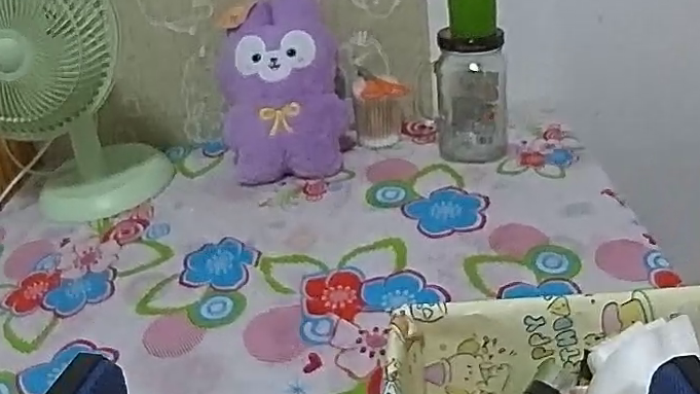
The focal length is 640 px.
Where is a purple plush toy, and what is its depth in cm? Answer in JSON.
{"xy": [285, 109], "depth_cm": 66.8}
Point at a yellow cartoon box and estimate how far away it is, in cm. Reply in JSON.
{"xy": [462, 359], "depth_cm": 34.0}
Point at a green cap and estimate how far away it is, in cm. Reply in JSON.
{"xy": [473, 6], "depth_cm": 62.5}
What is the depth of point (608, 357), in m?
0.258
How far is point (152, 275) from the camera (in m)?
0.550
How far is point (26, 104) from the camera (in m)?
0.545
